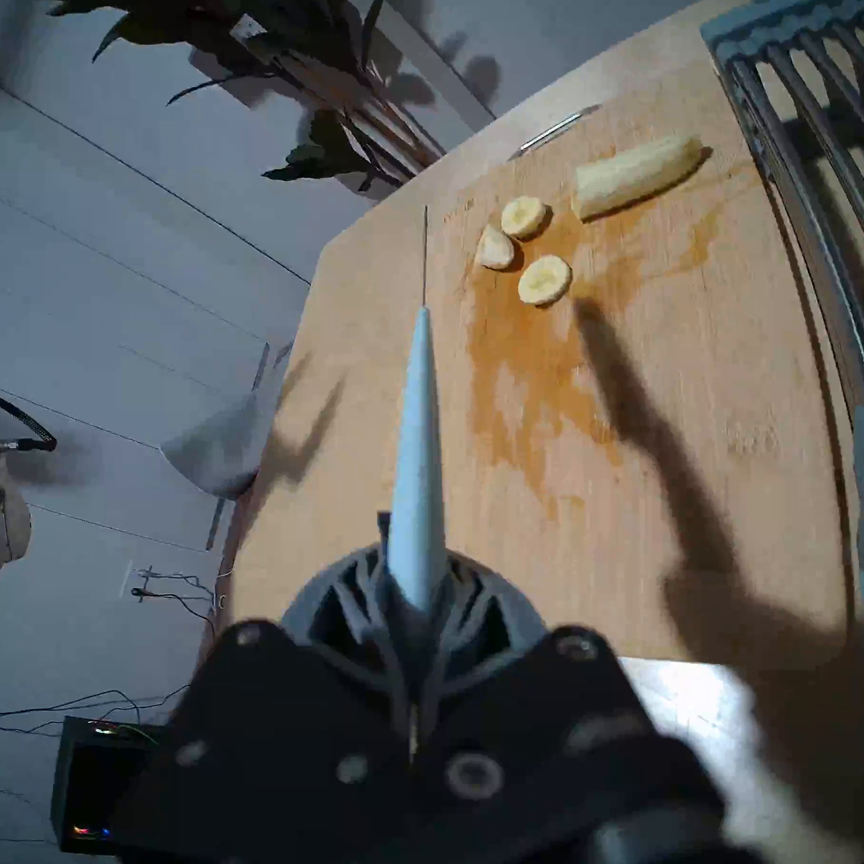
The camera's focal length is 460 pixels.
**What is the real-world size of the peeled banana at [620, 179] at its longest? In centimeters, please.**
The length of the peeled banana at [620, 179] is about 7.6 centimeters.

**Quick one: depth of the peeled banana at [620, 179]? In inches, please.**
In this image, the depth of the peeled banana at [620, 179] is roughly 9.8 inches.

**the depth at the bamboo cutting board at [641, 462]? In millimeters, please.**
The camera is separated from the bamboo cutting board at [641, 462] by 203 millimeters.

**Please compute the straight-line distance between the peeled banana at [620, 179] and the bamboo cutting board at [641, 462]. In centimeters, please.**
The real-world distance between the peeled banana at [620, 179] and the bamboo cutting board at [641, 462] is approximately 16.3 centimeters.

